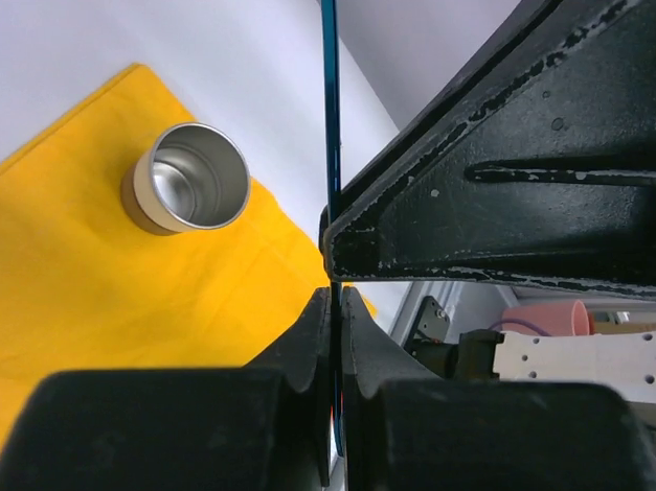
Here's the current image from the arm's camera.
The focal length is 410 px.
Check whether pixel (35, 370) lies at a greater depth than pixel (270, 98). True or false?
False.
How far does pixel (625, 220) lie from the point of view of this shot, in mm? Tell me briefly.
Approximately 84 mm.
Compared with pixel (107, 299), is pixel (359, 225) closer to the camera? True or false?
True.
Pixel (65, 311) is how far from the camera, in mm? Tell me briefly.
Roughly 293 mm from the viewpoint.
Judging from the image, how far is pixel (65, 311) from pixel (270, 98), in mm? Tell me briefly.
Best guess: 288 mm.
how far away is pixel (625, 220) from pixel (359, 225)
Measure in mm. Tell me briefly.
They're about 56 mm apart.
